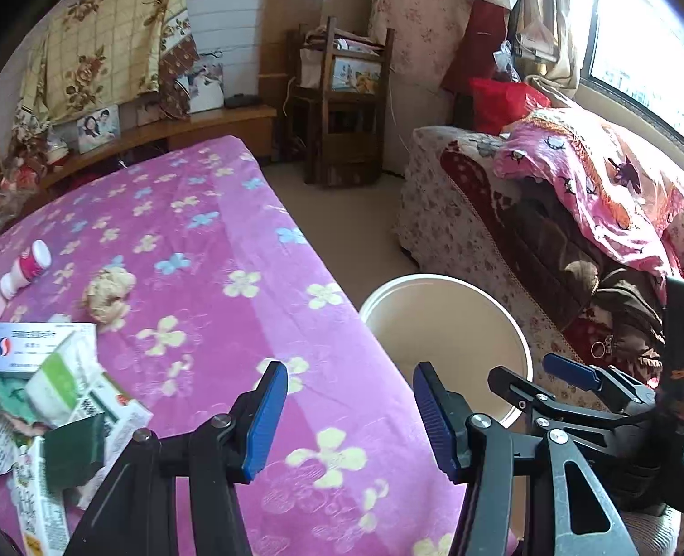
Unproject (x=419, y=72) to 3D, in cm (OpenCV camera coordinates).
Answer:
(41.4, -114.6, 118.9)

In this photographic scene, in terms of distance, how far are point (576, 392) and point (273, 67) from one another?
6.408 ft

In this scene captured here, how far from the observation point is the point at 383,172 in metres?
1.59

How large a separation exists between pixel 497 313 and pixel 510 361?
8.1 centimetres

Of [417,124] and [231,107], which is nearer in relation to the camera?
[231,107]

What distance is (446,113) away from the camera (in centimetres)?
130.6

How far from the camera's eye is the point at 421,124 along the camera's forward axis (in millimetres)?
1372

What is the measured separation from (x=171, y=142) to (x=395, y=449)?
1.43 m

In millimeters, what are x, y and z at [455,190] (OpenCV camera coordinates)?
(308, -242, 691)

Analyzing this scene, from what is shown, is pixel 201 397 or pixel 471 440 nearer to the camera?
pixel 471 440

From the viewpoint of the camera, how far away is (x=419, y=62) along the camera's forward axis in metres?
1.15

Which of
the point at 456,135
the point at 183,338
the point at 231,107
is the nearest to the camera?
the point at 183,338

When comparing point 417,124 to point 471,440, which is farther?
point 417,124

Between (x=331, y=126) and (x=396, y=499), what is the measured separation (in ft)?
4.93

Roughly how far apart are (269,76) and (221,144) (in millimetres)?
1130

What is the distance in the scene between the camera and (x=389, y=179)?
1.59 meters

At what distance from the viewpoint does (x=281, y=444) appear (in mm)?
160

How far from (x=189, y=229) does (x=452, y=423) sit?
36.0 centimetres

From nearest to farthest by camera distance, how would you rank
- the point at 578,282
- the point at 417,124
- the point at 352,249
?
the point at 578,282
the point at 352,249
the point at 417,124

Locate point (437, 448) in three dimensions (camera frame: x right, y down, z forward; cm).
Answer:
(3.1, 5.5, 7.5)

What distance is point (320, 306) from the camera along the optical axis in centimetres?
25.4

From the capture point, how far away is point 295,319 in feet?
0.79

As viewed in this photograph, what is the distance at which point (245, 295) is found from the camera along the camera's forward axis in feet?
0.83
